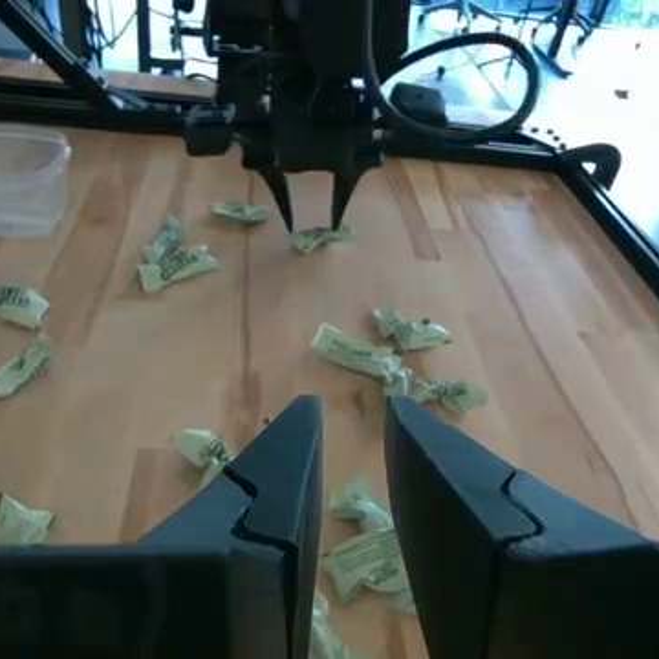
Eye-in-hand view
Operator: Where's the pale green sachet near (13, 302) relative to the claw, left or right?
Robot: Going by the photo, left.
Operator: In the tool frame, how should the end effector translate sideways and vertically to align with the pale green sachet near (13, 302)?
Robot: It's 20.1 centimetres to the left and 6.5 centimetres down.
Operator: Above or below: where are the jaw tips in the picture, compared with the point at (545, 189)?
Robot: The jaw tips appear below the point at (545, 189) in the picture.
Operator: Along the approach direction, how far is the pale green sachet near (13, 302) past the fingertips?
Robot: Roughly 26.7 centimetres.
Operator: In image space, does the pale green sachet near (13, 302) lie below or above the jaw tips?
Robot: The pale green sachet near (13, 302) appears above the jaw tips in the photo.
